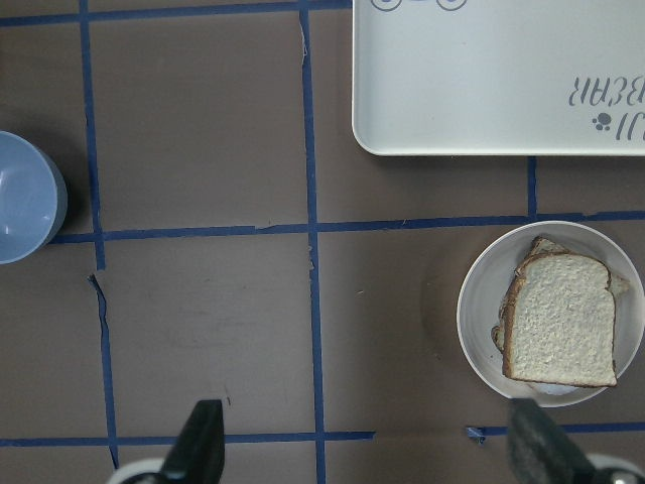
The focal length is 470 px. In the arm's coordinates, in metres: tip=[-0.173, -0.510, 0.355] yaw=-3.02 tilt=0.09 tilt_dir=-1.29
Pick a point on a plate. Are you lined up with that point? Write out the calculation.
Plate: pixel (489, 277)
Going straight down, the gripper lands at: (343, 287)
Gap right in the image ≈ 0.158 m
Gap up in the image ≈ 0.008 m
Image right, in the arm's axes = (cos(yaw), sin(yaw)) = (cos(-3.02), sin(-3.02)) = (-0.993, -0.121)
Image up, in the arm's axes = (-sin(yaw), cos(yaw)) = (0.121, -0.993)
Move = gap right × image right + gap up × image up = 0.158 × (-0.993, -0.121) + 0.008 × (0.121, -0.993) = (-0.156, -0.027) m
Goal = tip + move = (-0.173, -0.510) + (-0.156, -0.027) = (-0.329, -0.537) m
Length of the move = √((-0.156)² + (-0.027)²) = 0.158 m
Lined up (within 0.02 m)? 0.158 ≥ 0.02, so no
